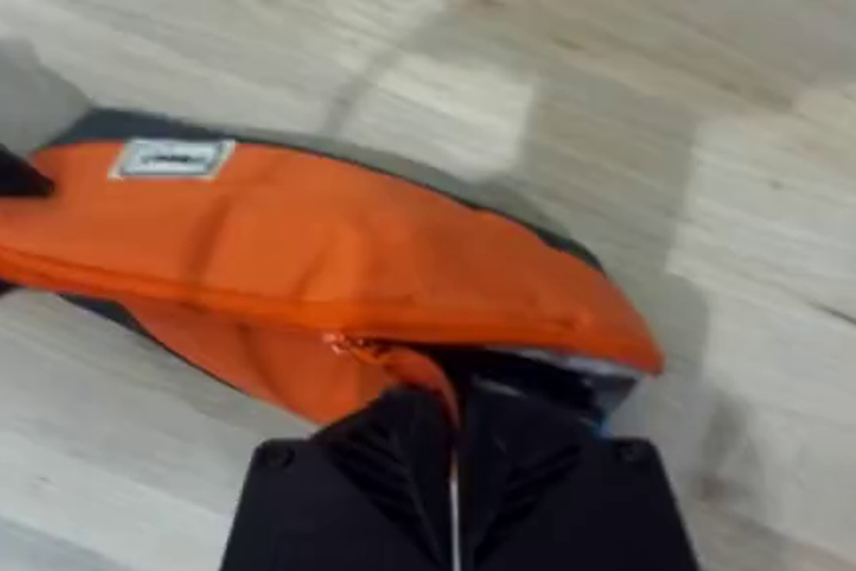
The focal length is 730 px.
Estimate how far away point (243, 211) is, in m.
0.214
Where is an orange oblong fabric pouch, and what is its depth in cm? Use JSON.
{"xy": [293, 265], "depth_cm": 20.7}
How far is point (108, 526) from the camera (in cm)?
33.5
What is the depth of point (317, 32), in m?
0.262
